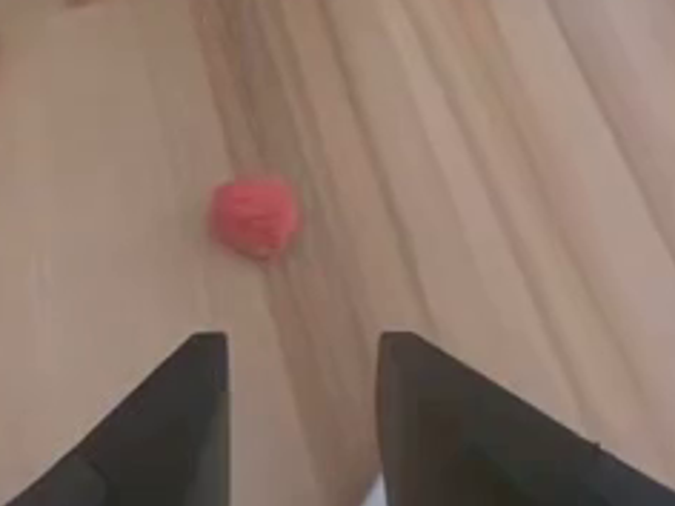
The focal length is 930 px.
Camera distance of pixel [118, 150]? Reply in plain English.
The distance between the camera and pixel [118, 150] comes out to 12.1 inches.
Is it pixel [487, 444] or pixel [32, 192] that's closer to the camera? Reply in plain English.
The nearer to the camera, of pixel [487, 444] and pixel [32, 192], is pixel [487, 444].
Pixel [32, 192] to pixel [381, 124], how far? Reply in plain English.
The vector from pixel [32, 192] to pixel [381, 124] has a length of 4.9 inches.
What depth would a depth sensor at the camera report for pixel [287, 441]? Reply in plain English.
Along the camera's viewing axis, pixel [287, 441] is 11.3 inches out.
Depth to pixel [590, 38], please. Reply in plain English.
The distance from the camera to pixel [590, 38] is 14.5 inches.
